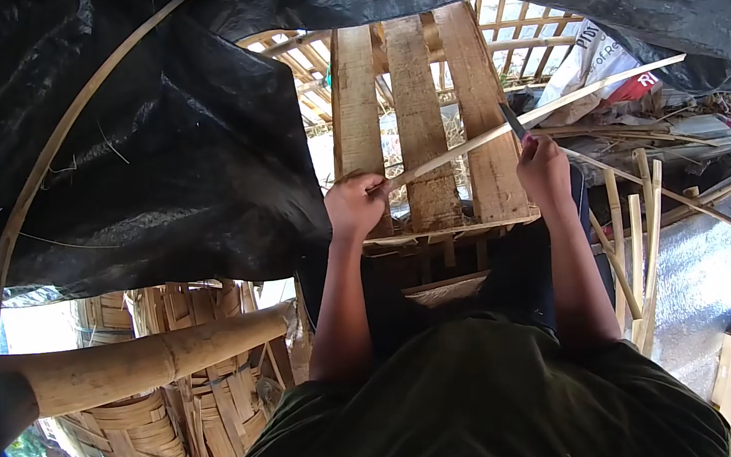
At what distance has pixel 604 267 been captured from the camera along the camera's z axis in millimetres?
540

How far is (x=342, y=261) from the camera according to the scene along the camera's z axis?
1.509 feet

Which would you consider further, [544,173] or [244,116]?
[244,116]

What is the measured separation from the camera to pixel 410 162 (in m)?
0.532

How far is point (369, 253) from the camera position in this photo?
31.83 inches

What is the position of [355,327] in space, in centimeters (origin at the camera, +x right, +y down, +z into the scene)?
(-1.7, 14.4, 43.7)

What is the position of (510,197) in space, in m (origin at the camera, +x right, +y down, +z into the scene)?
(0.238, -0.048, 0.470)

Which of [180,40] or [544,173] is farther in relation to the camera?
[180,40]

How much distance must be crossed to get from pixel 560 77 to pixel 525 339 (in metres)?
0.955

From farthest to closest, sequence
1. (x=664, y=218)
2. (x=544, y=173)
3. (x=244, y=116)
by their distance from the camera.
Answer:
(x=244, y=116)
(x=664, y=218)
(x=544, y=173)

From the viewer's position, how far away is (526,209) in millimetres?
465

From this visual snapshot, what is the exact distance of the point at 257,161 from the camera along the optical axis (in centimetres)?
89.8

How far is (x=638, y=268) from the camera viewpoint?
492 mm

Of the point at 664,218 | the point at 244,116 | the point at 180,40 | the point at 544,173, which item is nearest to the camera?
the point at 544,173

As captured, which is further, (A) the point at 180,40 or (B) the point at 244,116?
(B) the point at 244,116

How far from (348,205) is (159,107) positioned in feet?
2.196

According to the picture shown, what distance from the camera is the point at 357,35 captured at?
598 millimetres

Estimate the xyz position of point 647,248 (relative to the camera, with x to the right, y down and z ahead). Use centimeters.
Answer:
(65.9, 7.3, 50.5)

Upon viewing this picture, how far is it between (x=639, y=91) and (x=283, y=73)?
1.151 meters

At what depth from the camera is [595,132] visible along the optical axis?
95.7cm

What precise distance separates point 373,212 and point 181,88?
2.418 feet

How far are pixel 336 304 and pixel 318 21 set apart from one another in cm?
60.1

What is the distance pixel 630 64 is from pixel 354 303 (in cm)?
99.8
